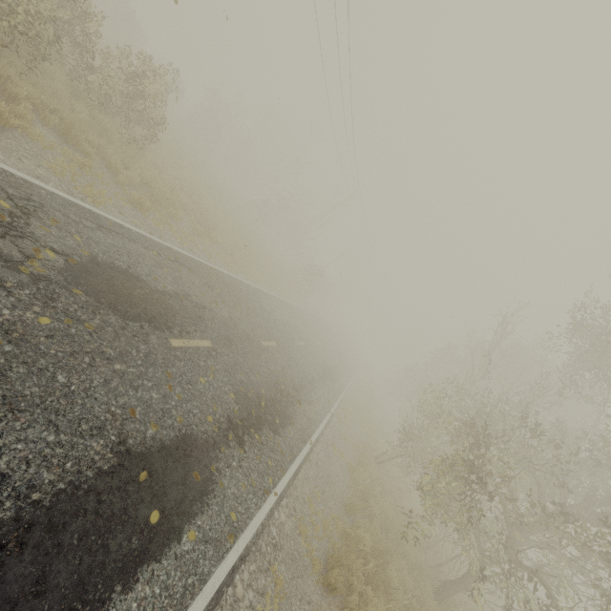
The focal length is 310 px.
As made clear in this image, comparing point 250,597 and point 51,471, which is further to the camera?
point 250,597

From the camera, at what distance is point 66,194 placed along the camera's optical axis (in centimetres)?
631

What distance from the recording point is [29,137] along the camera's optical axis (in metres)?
6.64

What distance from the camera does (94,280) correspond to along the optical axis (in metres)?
5.27

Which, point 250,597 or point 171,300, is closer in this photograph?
point 250,597

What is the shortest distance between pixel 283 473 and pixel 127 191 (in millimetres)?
9094

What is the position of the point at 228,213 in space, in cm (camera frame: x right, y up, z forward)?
(-512, 614, 2036)

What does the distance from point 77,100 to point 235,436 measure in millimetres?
11946

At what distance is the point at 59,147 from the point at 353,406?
747 inches

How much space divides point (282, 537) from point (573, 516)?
806cm

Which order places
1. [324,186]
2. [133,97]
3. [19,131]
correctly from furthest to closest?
[324,186], [133,97], [19,131]

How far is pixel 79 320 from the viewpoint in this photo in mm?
4469

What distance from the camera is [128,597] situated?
120 inches

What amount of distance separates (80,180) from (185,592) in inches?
334

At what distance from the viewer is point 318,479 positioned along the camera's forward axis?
8.92 m

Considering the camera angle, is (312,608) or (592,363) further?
(592,363)

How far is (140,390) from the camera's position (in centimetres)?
468

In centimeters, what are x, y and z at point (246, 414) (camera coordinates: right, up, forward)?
(-136, -253, 708)

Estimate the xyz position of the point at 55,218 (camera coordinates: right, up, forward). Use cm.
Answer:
(-447, 156, 547)

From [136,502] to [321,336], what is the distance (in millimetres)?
21118

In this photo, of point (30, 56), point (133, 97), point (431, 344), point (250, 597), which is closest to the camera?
point (250, 597)

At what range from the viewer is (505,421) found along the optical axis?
13273mm

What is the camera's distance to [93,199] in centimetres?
737
